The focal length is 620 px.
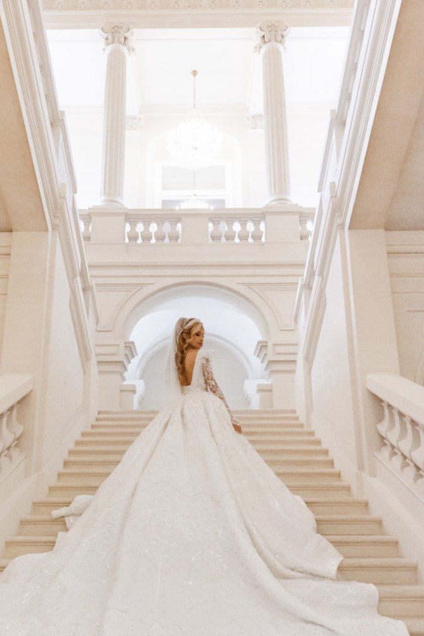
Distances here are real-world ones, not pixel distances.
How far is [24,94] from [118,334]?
485 cm

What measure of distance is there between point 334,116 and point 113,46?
780 cm

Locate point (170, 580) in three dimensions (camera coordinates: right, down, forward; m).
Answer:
(-0.17, 1.08, 2.51)

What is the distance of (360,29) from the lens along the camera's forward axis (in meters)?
4.28

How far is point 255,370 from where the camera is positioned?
35.4ft

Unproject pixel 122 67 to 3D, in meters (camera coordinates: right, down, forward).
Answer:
(-1.61, -4.44, 11.22)

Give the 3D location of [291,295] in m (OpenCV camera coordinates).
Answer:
(1.12, -0.32, 9.00)

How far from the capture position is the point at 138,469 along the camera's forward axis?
320 cm

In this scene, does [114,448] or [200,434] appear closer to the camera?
[200,434]

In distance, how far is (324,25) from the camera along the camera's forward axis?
38.1ft

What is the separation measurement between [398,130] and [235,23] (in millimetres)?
8698

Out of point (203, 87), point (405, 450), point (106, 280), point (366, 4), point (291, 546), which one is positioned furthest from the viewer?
point (203, 87)

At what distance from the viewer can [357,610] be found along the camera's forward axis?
256cm

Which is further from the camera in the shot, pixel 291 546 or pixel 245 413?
pixel 245 413

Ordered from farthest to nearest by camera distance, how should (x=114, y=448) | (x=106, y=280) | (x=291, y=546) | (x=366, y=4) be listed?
(x=106, y=280), (x=114, y=448), (x=366, y=4), (x=291, y=546)

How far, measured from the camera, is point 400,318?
14.8 feet

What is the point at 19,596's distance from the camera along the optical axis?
260 cm

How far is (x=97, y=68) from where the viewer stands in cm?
1315

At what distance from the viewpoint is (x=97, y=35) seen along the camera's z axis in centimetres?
1206

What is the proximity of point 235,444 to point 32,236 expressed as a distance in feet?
7.38

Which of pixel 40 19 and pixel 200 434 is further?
pixel 40 19

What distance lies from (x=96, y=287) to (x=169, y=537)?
6483mm

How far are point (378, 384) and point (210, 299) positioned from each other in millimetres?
5669
